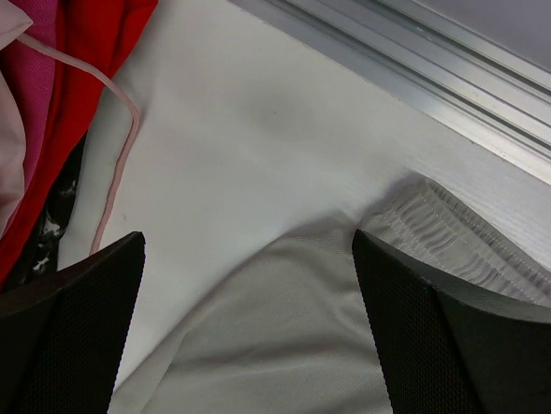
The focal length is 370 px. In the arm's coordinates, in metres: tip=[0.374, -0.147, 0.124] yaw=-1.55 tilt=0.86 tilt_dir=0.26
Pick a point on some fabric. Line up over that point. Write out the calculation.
Fabric: at (107, 4)
Spot straight below the gripper: (291, 213)
Error right in the image ≈ -0.099 m
Error up in the image ≈ 0.130 m
Image right, in the arm's axes = (cos(yaw), sin(yaw)) = (cos(-1.55), sin(-1.55)) = (0.021, -1.000)
Image up, in the arm's axes = (-sin(yaw), cos(yaw)) = (1.000, 0.021)
Move = error right · image right + error up · image up = -0.099 · (0.021, -1.000) + 0.130 · (1.000, 0.021) = (0.128, 0.102) m
New position = tip + move = (0.374, -0.147) + (0.128, 0.102) = (0.502, -0.045) m
Distance to move = √(0.128² + 0.102²) = 0.164 m
Lined up to begin with (within 0.02 m)? 0.164 ≥ 0.02, so no
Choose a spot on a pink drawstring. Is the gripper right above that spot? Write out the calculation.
Pink drawstring: at (32, 43)
Spot straight below the gripper: (291, 213)
Error right in the image ≈ -0.113 m
Error up in the image ≈ 0.094 m
Image right, in the arm's axes = (cos(yaw), sin(yaw)) = (cos(-1.55), sin(-1.55)) = (0.021, -1.000)
Image up, in the arm's axes = (-sin(yaw), cos(yaw)) = (1.000, 0.021)
Move = error right · image right + error up · image up = -0.113 · (0.021, -1.000) + 0.094 · (1.000, 0.021) = (0.092, 0.115) m
New position = tip + move = (0.374, -0.147) + (0.092, 0.115) = (0.466, -0.032) m
Distance to move = √(0.092² + 0.115²) = 0.147 m
Lined up (within 0.02 m)? 0.147 ≥ 0.02, so no
